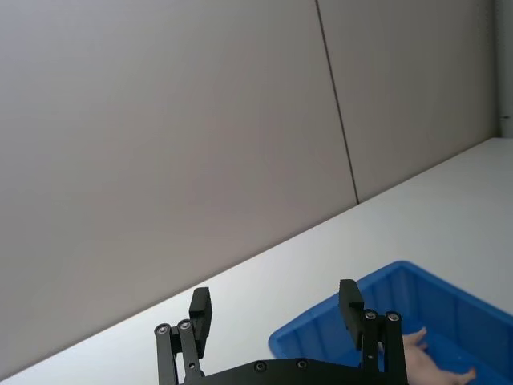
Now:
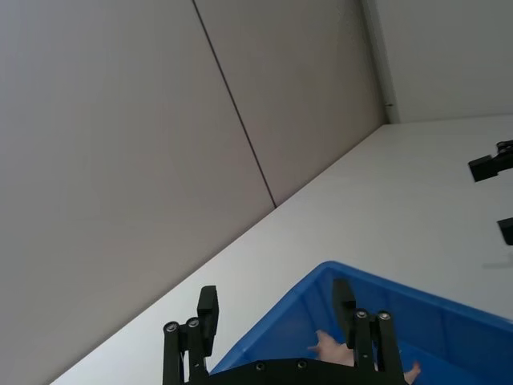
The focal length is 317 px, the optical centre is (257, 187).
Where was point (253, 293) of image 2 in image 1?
[326, 276]
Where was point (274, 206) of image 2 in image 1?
[357, 202]
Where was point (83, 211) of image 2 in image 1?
[196, 177]
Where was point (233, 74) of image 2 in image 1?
[340, 71]
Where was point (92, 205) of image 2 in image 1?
[203, 174]
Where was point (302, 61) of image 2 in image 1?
[413, 63]
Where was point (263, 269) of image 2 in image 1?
[338, 257]
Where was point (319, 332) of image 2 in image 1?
hidden
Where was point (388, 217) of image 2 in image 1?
[476, 235]
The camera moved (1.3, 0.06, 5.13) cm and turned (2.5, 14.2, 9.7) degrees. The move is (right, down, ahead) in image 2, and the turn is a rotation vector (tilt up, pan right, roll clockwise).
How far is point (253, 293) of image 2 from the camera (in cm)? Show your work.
Same point in image 1: (326, 276)
Lens distortion: small
Corrected for the turn = (326, 276) rotated by (-2.5, -14.2, -9.7) degrees = (262, 282)
Shift in y = 282 - 293 = -11 px
Pixels from centre = 282 - 187 = 95 px
Depth = (focal length * move down - pixels from centre * move ahead) / shift = (317 * 0.06 - 95 * 5.13) / (-11) = (19.02 - 487.35) / (-11) = -468.33 / (-11) = 42.6 cm
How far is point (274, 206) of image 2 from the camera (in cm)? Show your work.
Same point in image 1: (357, 202)
Lens distortion: small
Corrected for the turn = (357, 202) rotated by (-2.5, -14.2, -9.7) degrees = (278, 205)
Shift in x = 278 - 274 = 4 px, too small to triangulate
Depth ~ 64.0 cm
